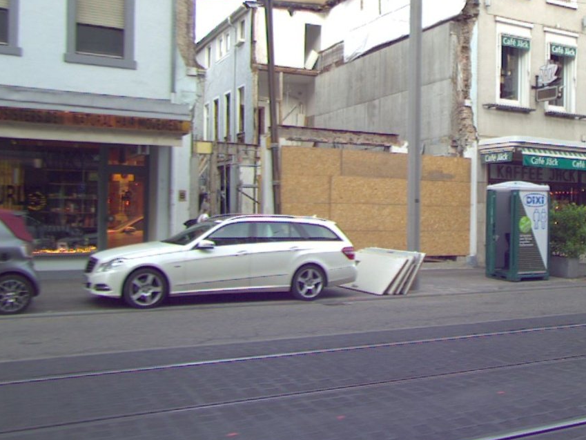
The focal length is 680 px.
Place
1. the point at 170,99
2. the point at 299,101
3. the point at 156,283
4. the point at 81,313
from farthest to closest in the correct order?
the point at 299,101, the point at 170,99, the point at 156,283, the point at 81,313

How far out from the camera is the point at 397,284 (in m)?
13.4

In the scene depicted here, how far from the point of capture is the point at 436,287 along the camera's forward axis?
45.2 ft

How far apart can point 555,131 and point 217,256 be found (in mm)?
13361

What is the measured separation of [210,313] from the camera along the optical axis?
10421 mm

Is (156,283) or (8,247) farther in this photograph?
(156,283)

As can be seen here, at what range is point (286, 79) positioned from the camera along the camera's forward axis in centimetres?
3030

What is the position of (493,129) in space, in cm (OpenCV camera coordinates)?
(599, -259, 1965)

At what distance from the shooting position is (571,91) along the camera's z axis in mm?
20845

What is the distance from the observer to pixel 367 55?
24.1 m

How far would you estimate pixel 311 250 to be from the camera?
12.6 m

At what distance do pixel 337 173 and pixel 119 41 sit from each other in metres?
5.97

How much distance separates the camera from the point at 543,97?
20.4m

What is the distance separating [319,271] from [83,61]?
6.98 m

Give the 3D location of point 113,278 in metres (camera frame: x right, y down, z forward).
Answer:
(-2.79, 0.89, 11.29)

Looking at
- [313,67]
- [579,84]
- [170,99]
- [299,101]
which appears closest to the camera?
[170,99]

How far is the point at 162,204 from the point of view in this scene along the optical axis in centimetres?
1595

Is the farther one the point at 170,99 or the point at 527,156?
the point at 527,156

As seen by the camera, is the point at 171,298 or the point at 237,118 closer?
the point at 171,298

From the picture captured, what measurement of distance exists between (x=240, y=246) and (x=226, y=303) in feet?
3.33

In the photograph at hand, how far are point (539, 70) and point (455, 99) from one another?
2968 millimetres

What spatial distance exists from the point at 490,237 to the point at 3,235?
10.3 meters

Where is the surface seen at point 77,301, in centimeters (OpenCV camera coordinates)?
(-351, 128, 1187)
